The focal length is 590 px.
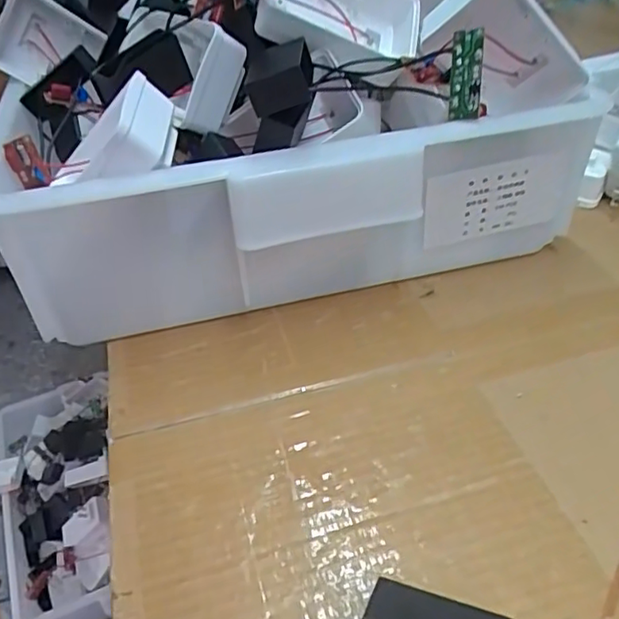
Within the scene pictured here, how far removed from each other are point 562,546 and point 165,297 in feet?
0.741

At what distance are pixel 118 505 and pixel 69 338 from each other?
0.113 metres

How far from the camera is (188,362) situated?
1.073 ft

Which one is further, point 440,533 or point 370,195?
point 370,195

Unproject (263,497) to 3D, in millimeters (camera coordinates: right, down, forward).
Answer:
(-20, 82, 257)

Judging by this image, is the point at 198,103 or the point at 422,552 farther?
the point at 198,103

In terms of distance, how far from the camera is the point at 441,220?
1.145 ft

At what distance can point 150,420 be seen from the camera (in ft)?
0.969

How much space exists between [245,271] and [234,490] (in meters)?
0.116

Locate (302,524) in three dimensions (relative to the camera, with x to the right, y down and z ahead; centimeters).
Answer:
(-0.3, 9.0, 24.5)

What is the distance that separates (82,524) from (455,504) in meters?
0.866

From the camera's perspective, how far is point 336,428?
28.6 cm

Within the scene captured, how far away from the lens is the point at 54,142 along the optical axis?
391mm

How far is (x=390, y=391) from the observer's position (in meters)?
0.303

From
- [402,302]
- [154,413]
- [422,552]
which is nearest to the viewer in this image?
[422,552]

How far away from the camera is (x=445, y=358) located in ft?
1.051

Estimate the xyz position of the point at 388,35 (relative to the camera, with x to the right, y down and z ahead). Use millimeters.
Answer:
(49, -168, 362)

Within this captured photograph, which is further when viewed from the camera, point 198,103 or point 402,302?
point 402,302

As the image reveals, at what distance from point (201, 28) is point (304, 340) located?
175 millimetres

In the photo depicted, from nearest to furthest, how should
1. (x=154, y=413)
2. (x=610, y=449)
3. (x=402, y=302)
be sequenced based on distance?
1. (x=610, y=449)
2. (x=154, y=413)
3. (x=402, y=302)

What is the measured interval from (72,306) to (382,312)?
0.175 meters

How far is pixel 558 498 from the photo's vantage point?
0.817ft

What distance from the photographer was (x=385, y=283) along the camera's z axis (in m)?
0.371
